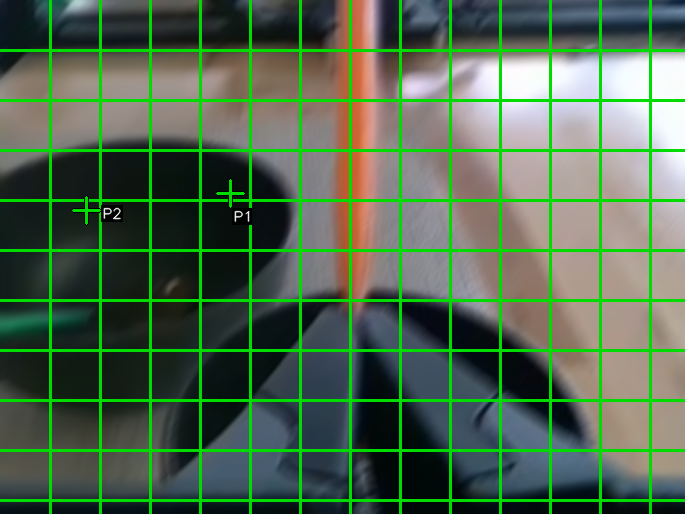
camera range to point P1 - 334 mm
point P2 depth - 336 mm
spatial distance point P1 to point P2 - 73 mm
